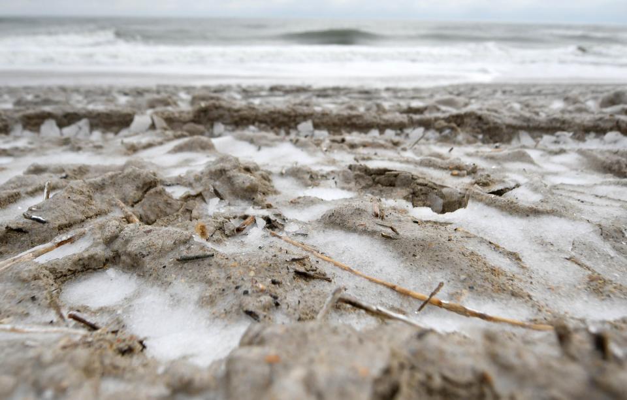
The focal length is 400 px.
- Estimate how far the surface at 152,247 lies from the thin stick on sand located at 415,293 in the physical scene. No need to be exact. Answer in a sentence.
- Measured in 3D, the distance from the thin stick on sand located at 415,293 to the surface at 152,247 is 0.26 meters.
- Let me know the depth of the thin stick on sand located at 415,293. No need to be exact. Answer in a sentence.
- The thin stick on sand located at 415,293 is at a depth of 0.36 meters.
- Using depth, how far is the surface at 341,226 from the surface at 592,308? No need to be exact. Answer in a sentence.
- The surface at 341,226 and the surface at 592,308 are 0.25 meters apart.
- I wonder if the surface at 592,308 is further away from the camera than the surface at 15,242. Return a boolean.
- False
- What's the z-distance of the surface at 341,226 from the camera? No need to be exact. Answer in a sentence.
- From the lens, the surface at 341,226 is about 0.47 meters away.
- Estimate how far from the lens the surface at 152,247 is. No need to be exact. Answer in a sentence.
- The surface at 152,247 lies at roughly 0.40 meters from the camera.
